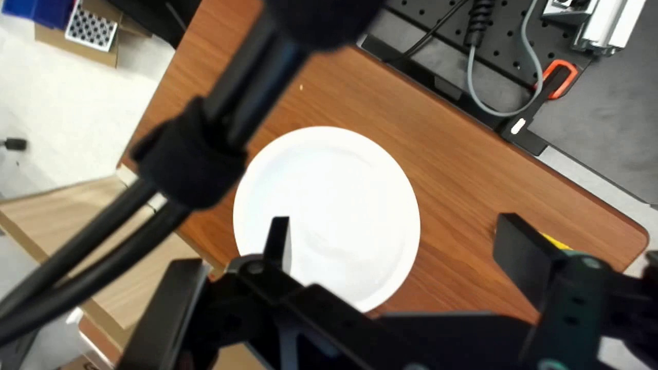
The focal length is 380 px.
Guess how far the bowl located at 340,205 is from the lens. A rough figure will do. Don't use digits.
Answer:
four hundred seventy-five millimetres
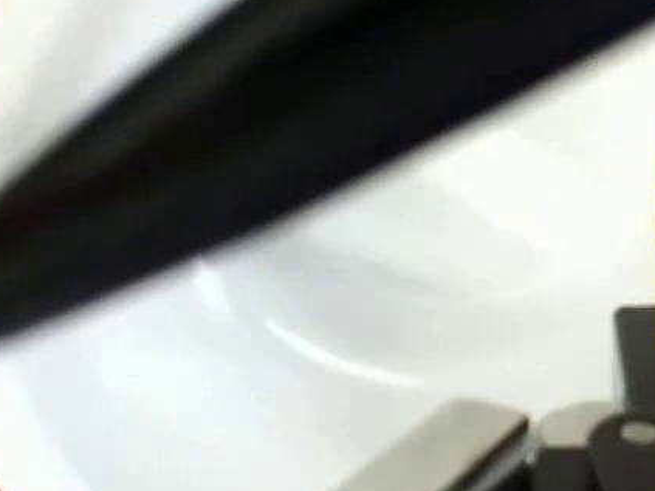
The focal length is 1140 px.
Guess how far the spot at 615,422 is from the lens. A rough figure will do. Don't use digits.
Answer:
one hundred twenty-five millimetres
